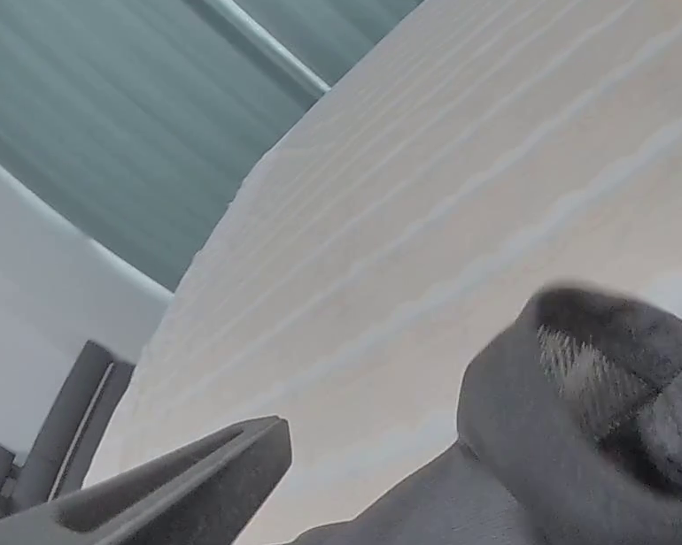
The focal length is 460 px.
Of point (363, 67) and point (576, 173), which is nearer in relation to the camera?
point (576, 173)

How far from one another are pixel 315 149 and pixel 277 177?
0.626 feet

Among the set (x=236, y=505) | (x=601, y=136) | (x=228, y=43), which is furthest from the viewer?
(x=228, y=43)

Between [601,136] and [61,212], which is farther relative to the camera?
[61,212]

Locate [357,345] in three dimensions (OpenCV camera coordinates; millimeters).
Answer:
(10, 46, 299)

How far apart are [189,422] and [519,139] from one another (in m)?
0.445

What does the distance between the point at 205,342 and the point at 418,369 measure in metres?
0.474

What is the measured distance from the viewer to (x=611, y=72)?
21.8 centimetres

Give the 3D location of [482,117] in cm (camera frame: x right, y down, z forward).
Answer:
(10.7, -12.0, 33.2)

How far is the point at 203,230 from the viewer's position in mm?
2241

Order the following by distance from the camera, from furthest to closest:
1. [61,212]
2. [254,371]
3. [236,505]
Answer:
1. [61,212]
2. [254,371]
3. [236,505]

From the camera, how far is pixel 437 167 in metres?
0.348

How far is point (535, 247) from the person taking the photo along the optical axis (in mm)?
203

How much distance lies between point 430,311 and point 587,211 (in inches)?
4.01

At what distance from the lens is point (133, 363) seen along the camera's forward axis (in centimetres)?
236.3

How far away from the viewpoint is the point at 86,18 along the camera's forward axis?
1.584m

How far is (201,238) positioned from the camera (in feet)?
7.489

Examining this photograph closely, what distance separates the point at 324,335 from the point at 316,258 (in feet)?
0.419

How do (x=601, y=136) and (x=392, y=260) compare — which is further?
(x=392, y=260)

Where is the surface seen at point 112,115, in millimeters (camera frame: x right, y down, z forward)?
(-999, -615, 1874)

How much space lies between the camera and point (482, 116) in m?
0.335

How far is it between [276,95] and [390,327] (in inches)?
61.62

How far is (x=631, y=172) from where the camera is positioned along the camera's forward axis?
17.0 cm
